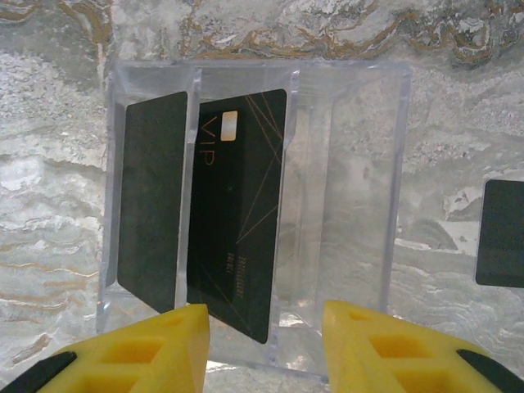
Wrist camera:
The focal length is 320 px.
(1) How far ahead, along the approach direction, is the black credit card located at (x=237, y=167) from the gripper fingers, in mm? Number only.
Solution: 40
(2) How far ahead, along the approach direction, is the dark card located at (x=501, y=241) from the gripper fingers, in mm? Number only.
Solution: 66
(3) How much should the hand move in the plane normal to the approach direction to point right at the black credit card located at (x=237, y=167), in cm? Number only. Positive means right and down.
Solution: (-1.0, -3.2)
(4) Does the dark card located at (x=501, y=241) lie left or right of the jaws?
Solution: right
